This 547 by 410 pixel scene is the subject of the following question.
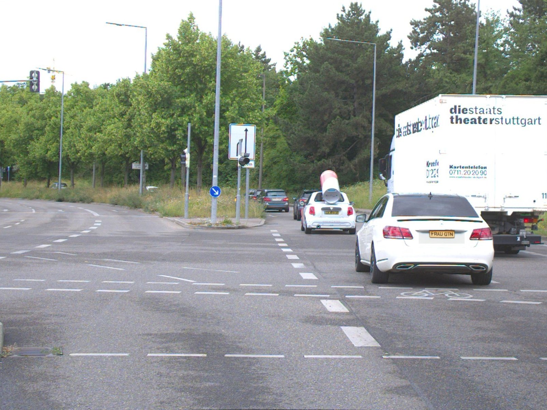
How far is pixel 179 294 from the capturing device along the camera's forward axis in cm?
1620

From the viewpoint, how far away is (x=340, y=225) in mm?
38225

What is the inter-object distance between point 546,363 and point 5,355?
4.69 m

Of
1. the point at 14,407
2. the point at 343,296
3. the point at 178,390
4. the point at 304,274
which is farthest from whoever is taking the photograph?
the point at 304,274

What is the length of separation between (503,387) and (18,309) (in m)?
6.74

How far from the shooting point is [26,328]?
473 inches

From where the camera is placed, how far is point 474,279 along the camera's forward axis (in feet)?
64.7

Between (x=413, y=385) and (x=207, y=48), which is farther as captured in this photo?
(x=207, y=48)

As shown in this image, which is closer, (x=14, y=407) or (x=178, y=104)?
(x=14, y=407)

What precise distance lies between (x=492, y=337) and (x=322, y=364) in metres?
2.70

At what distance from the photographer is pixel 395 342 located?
11.4 m

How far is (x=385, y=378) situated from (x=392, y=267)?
8.20 meters

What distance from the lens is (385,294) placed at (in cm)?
1682

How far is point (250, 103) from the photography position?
6229 cm

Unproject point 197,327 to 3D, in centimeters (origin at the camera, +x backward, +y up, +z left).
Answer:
(-1229, -127, 79)

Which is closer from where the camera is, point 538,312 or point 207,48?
point 538,312

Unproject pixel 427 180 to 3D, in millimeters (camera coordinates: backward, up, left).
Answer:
(-29684, 623, -3895)

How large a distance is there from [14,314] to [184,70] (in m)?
50.2

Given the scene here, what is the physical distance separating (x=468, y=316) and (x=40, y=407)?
701cm

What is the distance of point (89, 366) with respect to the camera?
9.73 metres

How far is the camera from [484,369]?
974 cm

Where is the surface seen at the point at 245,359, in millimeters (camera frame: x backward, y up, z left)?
(-10146, -1330, 246)

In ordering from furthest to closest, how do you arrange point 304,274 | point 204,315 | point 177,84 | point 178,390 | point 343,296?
point 177,84 → point 304,274 → point 343,296 → point 204,315 → point 178,390
